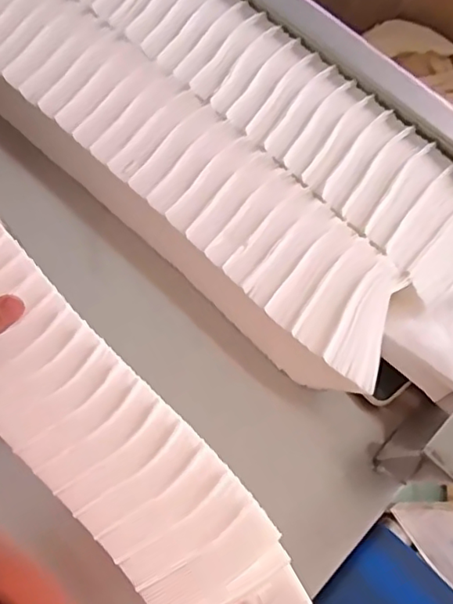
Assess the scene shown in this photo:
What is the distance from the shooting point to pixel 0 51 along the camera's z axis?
46.4 centimetres

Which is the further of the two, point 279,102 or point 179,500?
point 279,102

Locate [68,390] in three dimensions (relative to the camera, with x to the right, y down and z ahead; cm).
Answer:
(-10.8, 6.1, 37.7)

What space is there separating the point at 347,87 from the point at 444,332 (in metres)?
0.21

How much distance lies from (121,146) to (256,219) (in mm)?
120

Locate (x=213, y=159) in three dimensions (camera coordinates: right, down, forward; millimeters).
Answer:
(-11, -109, 443)

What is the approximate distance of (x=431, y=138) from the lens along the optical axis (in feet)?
1.51

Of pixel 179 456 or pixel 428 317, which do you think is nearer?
pixel 179 456

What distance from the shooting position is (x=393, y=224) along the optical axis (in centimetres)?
43.6

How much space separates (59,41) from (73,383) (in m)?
0.29

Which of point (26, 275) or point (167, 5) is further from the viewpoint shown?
point (167, 5)

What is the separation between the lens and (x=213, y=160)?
443mm

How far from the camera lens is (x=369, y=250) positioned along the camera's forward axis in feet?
1.40

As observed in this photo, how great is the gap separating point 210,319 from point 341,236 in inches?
5.85

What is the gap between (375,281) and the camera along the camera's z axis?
422 millimetres

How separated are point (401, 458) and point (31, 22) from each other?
0.48 metres

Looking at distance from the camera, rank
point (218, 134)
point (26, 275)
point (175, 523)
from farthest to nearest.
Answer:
point (218, 134), point (26, 275), point (175, 523)

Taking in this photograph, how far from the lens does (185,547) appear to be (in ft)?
1.15

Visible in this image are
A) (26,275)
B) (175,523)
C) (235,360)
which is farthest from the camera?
(235,360)

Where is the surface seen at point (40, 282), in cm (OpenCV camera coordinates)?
(-13.6, -1.4, 40.4)

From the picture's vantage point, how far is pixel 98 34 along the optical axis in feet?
1.55

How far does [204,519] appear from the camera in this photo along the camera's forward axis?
0.36m

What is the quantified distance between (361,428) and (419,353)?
0.319 ft
